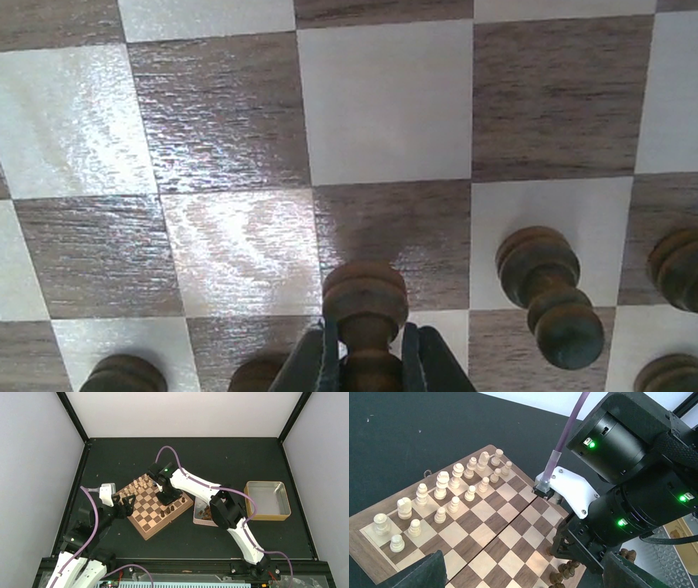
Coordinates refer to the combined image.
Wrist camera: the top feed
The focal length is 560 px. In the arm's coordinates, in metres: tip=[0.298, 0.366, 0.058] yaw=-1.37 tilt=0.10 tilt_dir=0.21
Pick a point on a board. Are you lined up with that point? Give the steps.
Board: at (388, 89)
Going straight down, the gripper lands at: (369, 355)
Gap right in the image: about 0.003 m
Gap up in the image: about 0.041 m
Image right, in the arm's axes = (cos(yaw), sin(yaw)) = (cos(-1.37), sin(-1.37)) = (0.199, -0.980)
Image up, in the arm's axes = (-sin(yaw), cos(yaw)) = (0.980, 0.199)
Move = gap right * image right + gap up * image up = 0.003 * (0.199, -0.980) + 0.041 * (0.980, 0.199) = (0.041, 0.005) m
New position = tip + move = (0.298, 0.366) + (0.041, 0.005) = (0.339, 0.371) m
Length of the move = sqrt(0.041^2 + 0.005^2) = 0.041 m
Lined up (within 0.02 m)? 0.041 >= 0.02, so no
